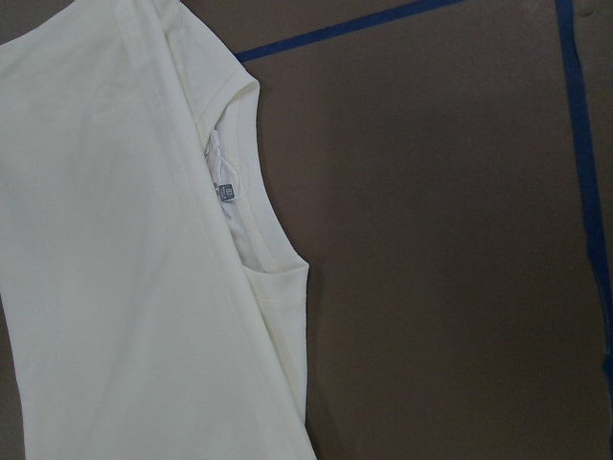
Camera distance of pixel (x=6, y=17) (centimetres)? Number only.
52.4

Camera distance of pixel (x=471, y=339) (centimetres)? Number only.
28.6

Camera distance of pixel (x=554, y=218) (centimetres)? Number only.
27.7

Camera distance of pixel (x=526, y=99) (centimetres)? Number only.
29.2

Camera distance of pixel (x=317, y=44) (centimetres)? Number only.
35.7

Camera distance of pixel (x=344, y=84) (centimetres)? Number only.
34.4

